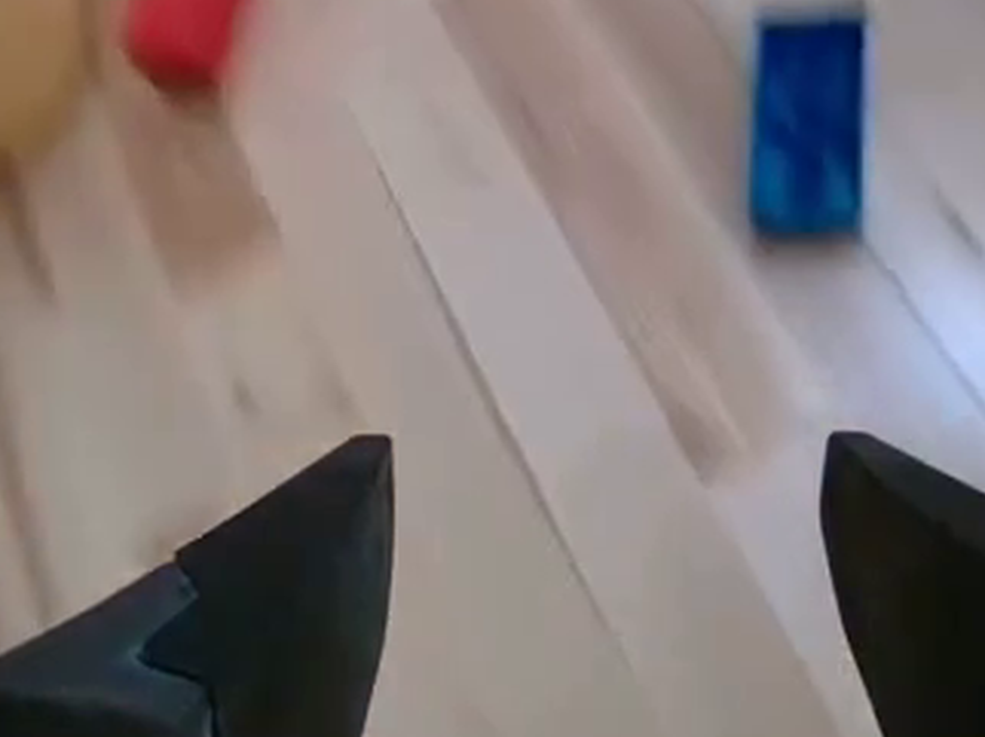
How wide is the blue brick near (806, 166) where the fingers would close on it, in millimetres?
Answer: I'd put it at 30 millimetres.
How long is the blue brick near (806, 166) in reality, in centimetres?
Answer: I'd guess 6.8 centimetres.
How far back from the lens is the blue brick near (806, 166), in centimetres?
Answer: The camera is 28.7 centimetres from the blue brick near (806, 166).
